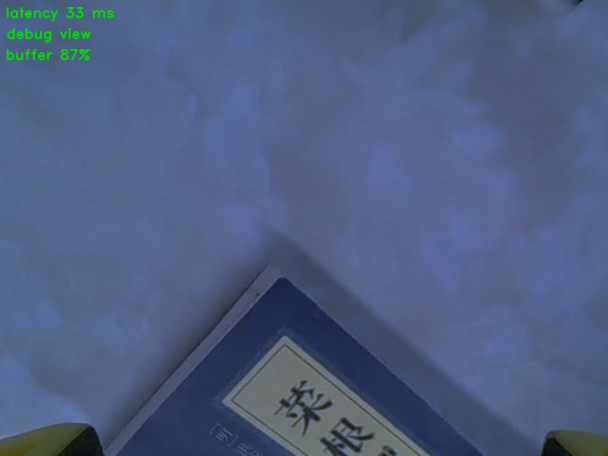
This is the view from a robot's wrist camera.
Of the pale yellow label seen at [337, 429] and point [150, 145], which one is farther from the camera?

the pale yellow label seen at [337, 429]

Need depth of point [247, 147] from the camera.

roughly 7.3 in

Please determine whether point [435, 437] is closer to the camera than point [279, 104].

no

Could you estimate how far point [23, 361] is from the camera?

roughly 6.8 in

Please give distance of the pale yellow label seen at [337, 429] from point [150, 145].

roughly 4.6 in

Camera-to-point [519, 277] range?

roughly 9.1 in

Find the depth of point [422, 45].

roughly 7.8 in

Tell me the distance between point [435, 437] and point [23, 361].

roughly 5.9 in

